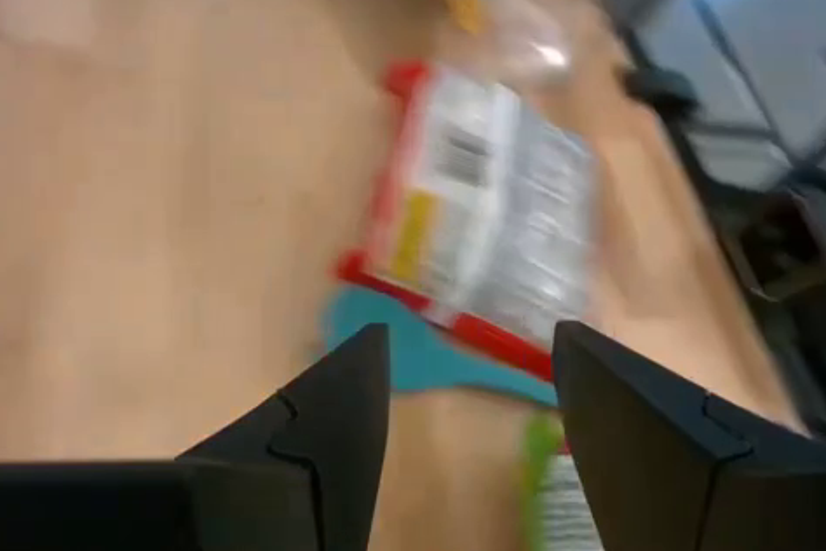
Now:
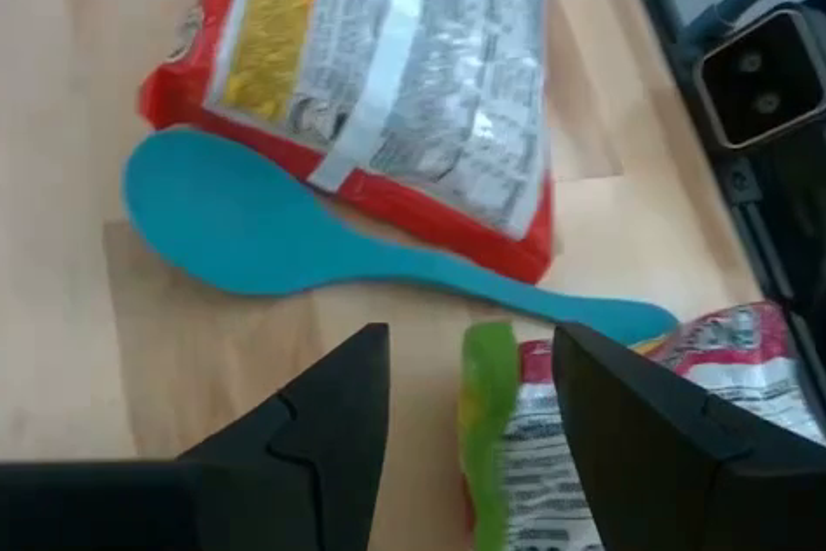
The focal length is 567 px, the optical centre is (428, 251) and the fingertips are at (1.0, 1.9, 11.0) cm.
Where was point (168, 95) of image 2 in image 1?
[347, 265]
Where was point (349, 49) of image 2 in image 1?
[456, 240]
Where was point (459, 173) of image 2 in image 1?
[528, 316]
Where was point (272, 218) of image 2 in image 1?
[404, 342]
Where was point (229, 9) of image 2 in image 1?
[386, 219]
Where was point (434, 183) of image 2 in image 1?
[512, 323]
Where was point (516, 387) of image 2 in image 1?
[553, 459]
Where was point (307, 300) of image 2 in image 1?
[422, 399]
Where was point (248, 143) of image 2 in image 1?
[392, 295]
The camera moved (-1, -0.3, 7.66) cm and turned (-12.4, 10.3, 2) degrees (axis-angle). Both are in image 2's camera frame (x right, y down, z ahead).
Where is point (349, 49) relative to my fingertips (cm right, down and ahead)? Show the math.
Same point in image 1: (456, 240)
Lens distortion: small
With the camera's turn undone = (456, 240) rotated by (12.4, -10.3, -2) degrees = (350, 115)
Disparity in y = 115 - 49 = 66 px
Pixels from centre = 115 - 251 = -136 px
Depth = (focal length × move down - pixels from centre × move ahead) / disparity = (567 × (-0.3) - (-136) × 7.66) / 66 = (-170.1 - (-1041.76)) / 66 = 871.66 / 66 = 13.2 cm
Right of the camera = (x - centre x) × depth / focal length = (349 - 428) × 13.2 / 567 = -1.8 cm
Down from the camera = (y - centre y) × depth / focal length = (49 - 251) × 13.2 / 567 = -4.7 cm
From the fingertips = (right, down, depth) - fingertips = (-1.8, -4.7, 13.2) - (1.0, 1.9, 11.0) = (-2.8, -6.6, 2.2) cm
Between the fingers? no
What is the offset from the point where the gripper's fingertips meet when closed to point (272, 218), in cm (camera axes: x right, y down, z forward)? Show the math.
Same point in image 1: (404, 342)
Lens distortion: small
With the camera's turn undone = (404, 342) rotated by (12.4, -10.3, -2) degrees = (302, 221)
Disparity in x = 302 - 272 = 30 px
Pixels from centre = 302 - 428 = -126 px
Depth = (focal length × move right - pixels from centre × move ahead) / disparity = (567 × (-1) - (-126) × 7.66) / 30 = (-567 - (-965.16)) / 30 = 398.16 / 30 = 13.3 cm
Right of the camera = (x - centre x) × depth / focal length = (272 - 428) × 13.3 / 567 = -3.7 cm
Down from the camera = (y - centre y) × depth / focal length = (218 - 251) × 13.3 / 567 = -0.8 cm
From the fingertips = (right, down, depth) - fingertips = (-3.7, -0.8, 13.3) - (1.0, 1.9, 11.0) = (-4.7, -2.7, 2.3) cm
Between the fingers? no
